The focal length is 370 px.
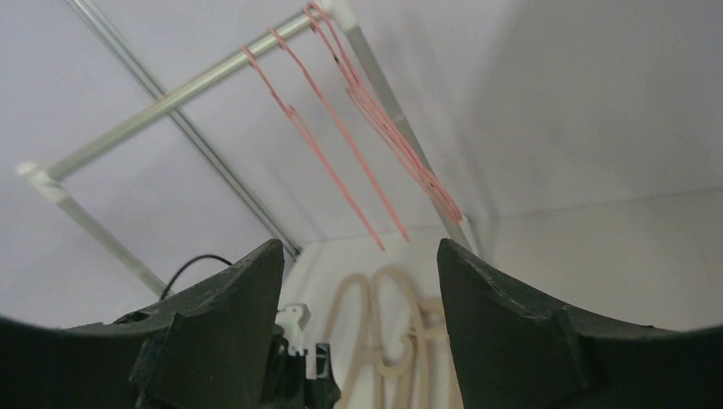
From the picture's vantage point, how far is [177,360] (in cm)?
6.3

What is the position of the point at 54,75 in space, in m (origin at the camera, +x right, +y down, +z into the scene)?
(-0.614, -0.256, 0.719)

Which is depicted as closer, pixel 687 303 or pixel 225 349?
pixel 225 349

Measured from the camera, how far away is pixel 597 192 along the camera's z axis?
0.675 meters

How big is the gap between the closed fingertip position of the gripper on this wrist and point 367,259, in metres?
0.770

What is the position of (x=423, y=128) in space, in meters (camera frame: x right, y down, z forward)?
(0.114, -0.149, 0.714)

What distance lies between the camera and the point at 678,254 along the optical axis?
0.548 m

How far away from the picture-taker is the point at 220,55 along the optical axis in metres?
0.764

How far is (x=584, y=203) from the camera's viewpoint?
2.293ft

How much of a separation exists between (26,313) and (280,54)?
2.137 ft

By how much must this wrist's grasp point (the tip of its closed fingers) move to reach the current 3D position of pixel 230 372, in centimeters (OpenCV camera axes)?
(-3.1, 2.4, -6.1)

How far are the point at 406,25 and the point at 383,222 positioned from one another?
0.485 m

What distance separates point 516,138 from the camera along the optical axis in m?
0.661

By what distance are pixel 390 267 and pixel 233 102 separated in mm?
522

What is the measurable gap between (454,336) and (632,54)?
1.909 feet

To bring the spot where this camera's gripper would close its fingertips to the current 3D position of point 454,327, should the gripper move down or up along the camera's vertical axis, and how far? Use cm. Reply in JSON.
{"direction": "down", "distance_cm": 2.4}

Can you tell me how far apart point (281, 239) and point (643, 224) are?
0.889m

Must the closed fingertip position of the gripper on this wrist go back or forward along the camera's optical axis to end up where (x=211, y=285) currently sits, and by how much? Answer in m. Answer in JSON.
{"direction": "back", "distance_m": 0.054}

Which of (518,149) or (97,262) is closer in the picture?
(518,149)

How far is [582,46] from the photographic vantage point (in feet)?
1.731

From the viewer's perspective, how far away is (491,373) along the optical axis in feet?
0.288

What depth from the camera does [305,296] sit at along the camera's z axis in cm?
92.0

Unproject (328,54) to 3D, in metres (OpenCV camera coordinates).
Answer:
(-0.067, -0.279, 0.678)

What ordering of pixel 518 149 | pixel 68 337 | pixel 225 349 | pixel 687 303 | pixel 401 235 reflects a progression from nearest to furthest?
pixel 68 337, pixel 225 349, pixel 687 303, pixel 518 149, pixel 401 235

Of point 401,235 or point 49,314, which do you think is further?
point 401,235

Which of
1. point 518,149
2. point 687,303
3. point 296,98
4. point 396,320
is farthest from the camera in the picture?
point 296,98

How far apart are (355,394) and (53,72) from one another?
84.9cm
